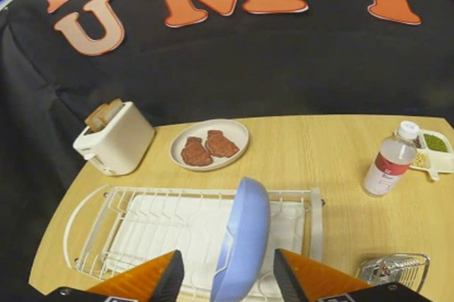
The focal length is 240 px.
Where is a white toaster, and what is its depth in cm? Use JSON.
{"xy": [112, 146], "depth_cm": 47.1}
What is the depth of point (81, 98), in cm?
69.6
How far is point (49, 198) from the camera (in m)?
0.815
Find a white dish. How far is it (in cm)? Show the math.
Pixel: (231, 127)
Edge pixels: (170, 153), (248, 137)
Span in pixels = sqrt((248 - 170)^2 + (153 - 137)^2) = 80 px
Actual span: about 18.8 cm
Distance = focal length * actual span / span in pixels = 240 * 18.8 / 80 = 56.4 cm
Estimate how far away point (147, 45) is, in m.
0.460
